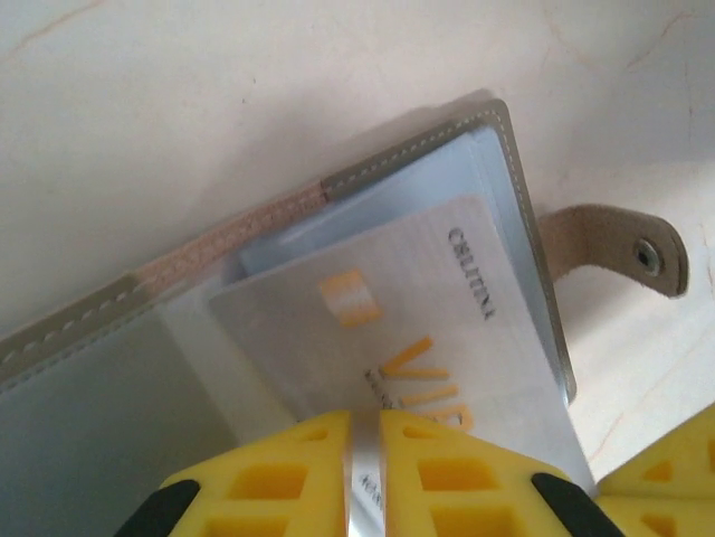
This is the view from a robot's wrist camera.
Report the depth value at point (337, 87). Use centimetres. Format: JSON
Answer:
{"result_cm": 10.1}
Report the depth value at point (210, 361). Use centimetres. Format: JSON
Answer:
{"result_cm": 9.6}
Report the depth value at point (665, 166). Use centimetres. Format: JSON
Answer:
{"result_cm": 16.7}
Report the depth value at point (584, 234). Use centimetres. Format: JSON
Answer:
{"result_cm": 14.2}
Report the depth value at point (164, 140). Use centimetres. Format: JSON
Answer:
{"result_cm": 8.6}
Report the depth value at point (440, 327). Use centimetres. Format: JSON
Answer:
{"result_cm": 8.1}
